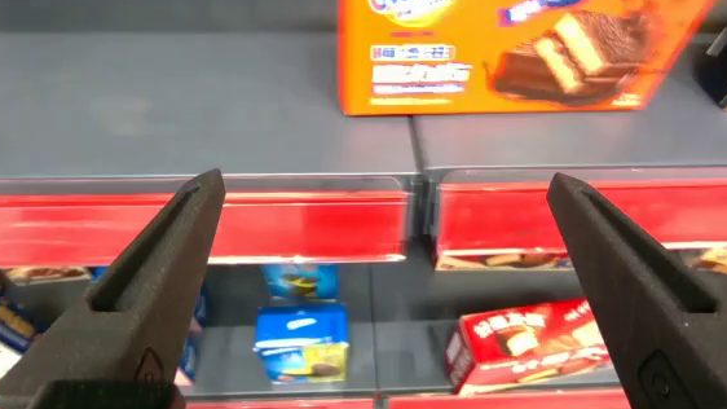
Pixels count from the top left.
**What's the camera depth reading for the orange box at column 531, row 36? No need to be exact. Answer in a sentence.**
The z-distance from the camera to the orange box at column 531, row 36 is 0.21 m.

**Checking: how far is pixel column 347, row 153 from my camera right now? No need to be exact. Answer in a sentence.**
From the viewpoint of this photo, pixel column 347, row 153 is 0.22 m away.

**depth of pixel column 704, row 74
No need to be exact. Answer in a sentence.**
The range from the camera to pixel column 704, row 74 is 0.27 m.

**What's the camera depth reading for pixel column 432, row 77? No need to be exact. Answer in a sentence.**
The camera is separated from pixel column 432, row 77 by 0.22 m.

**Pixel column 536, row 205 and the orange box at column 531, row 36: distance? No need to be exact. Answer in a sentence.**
In the real scene, pixel column 536, row 205 and the orange box at column 531, row 36 are separated by 0.09 m, point to point.

